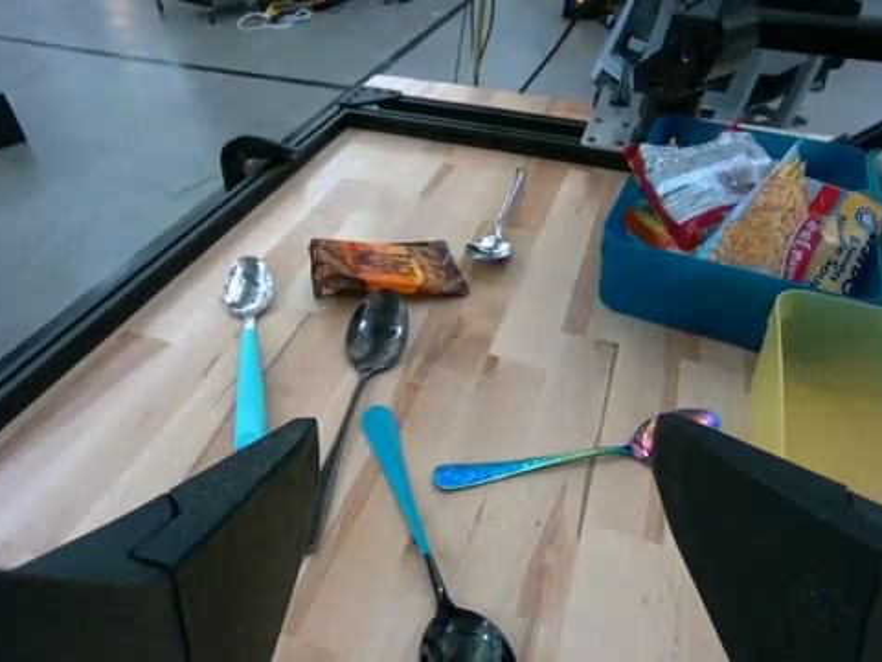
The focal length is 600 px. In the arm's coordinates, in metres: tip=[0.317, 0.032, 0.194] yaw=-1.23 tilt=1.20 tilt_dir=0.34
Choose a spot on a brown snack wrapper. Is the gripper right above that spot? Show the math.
Brown snack wrapper: pixel (410, 267)
Where the gripper would land: below the picture
Error right in the picture: about -0.031 m
Error up in the picture: about 0.337 m
Picture right, in the arm's axes = (cos(yaw), sin(yaw)) = (cos(-1.23), sin(-1.23)) = (0.334, -0.942)
Picture up, in the arm's axes = (-sin(yaw), cos(yaw)) = (0.942, 0.334)
Move = error right * picture right + error up * picture up = -0.031 * (0.334, -0.942) + 0.337 * (0.942, 0.334) = (0.307, 0.142) m
New position = tip + move = (0.317, 0.032) + (0.307, 0.142) = (0.624, 0.174) m
Length of the move = sqrt(0.307^2 + 0.142^2) = 0.338 m
Lined up (within 0.02 m)? 0.338 >= 0.02, so no
